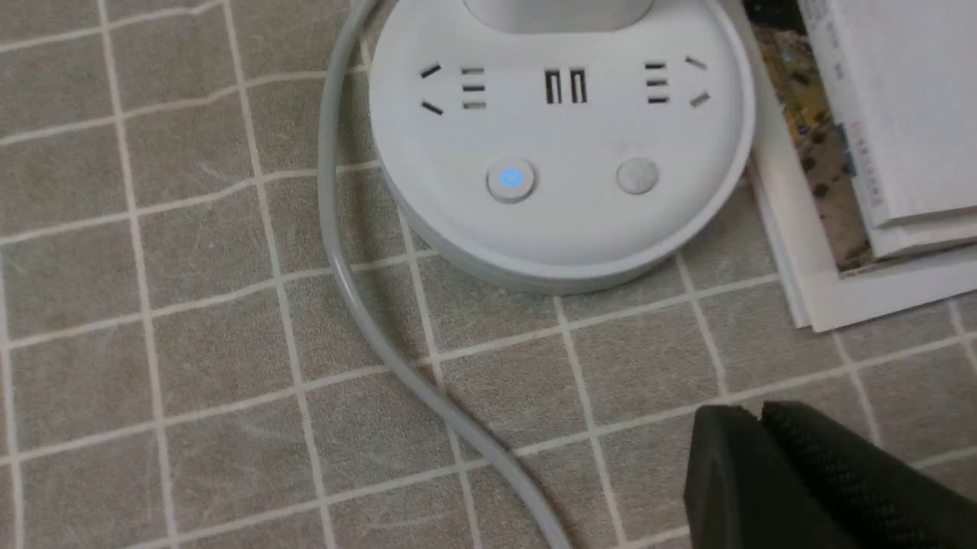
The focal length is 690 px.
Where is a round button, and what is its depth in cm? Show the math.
Pixel: (510, 181)
Opposite edges: (487, 180), (533, 180)
Size in pixels = 533 - 487 = 46 px
Actual size ~ 1.5 cm
Depth = focal length * actual size / size in pixels = 690 * 1.5 / 46 = 22.5 cm
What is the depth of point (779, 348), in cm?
24.7
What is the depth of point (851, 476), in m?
0.092
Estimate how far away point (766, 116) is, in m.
0.259
